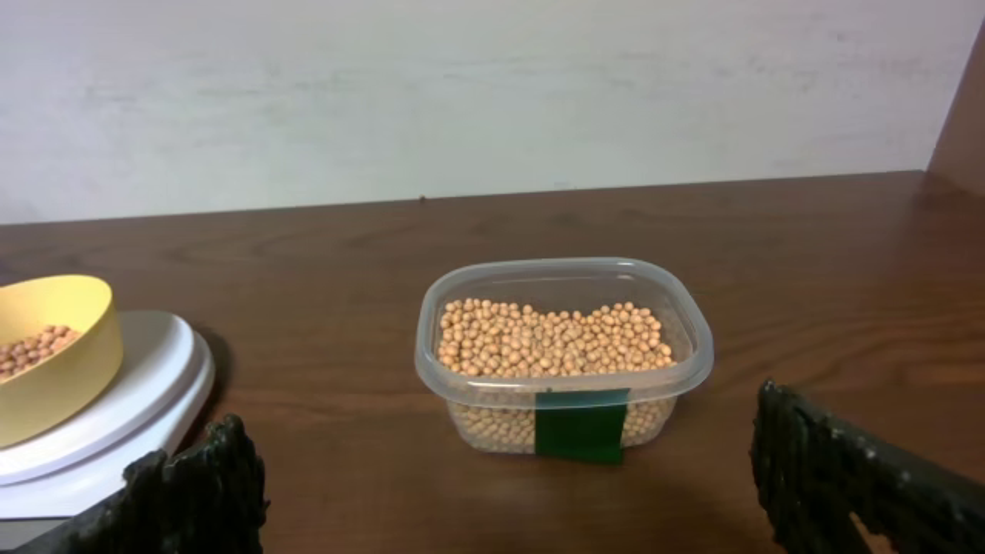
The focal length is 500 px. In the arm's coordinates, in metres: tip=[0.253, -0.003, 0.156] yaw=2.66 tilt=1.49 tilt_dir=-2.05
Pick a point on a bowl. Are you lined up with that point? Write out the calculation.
Bowl: pixel (50, 391)
Spot straight below the gripper: below the image
Gap right in the image ≈ -0.233 m
Gap up in the image ≈ 0.131 m
Image right, in the arm's axes = (cos(yaw), sin(yaw)) = (cos(2.66), sin(2.66)) = (-0.886, 0.463)
Image up, in the arm's axes = (-sin(yaw), cos(yaw)) = (-0.463, -0.886)
Move = gap right * image right + gap up * image up = -0.233 * (-0.886, 0.463) + 0.131 * (-0.463, -0.886) = (0.146, -0.224) m
Target = tip + move = (0.253, -0.003) + (0.146, -0.224) = (0.399, -0.227) m
Length of the move = sqrt(0.146^2 + (-0.224)^2) = 0.267 m
Lined up (within 0.02 m)? 0.267 >= 0.02, so no
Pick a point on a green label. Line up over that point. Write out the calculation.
Green label: pixel (579, 431)
Spot straight below the gripper: below the image
Gap right in the image ≈ 0.046 m
Gap up in the image ≈ 0.124 m
Image right, in the arm's axes = (cos(yaw), sin(yaw)) = (cos(2.66), sin(2.66)) = (-0.886, 0.463)
Image up, in the arm's axes = (-sin(yaw), cos(yaw)) = (-0.463, -0.886)
Move = gap right * image right + gap up * image up = 0.046 * (-0.886, 0.463) + 0.124 * (-0.463, -0.886) = (-0.098, -0.089) m
Target = tip + move = (0.253, -0.003) + (-0.098, -0.089) = (0.155, -0.092) m
Length of the move = sqrt((-0.098)^2 + (-0.089)^2) = 0.132 m
Lined up to begin with (within 0.02 m)? 0.132 >= 0.02, so no
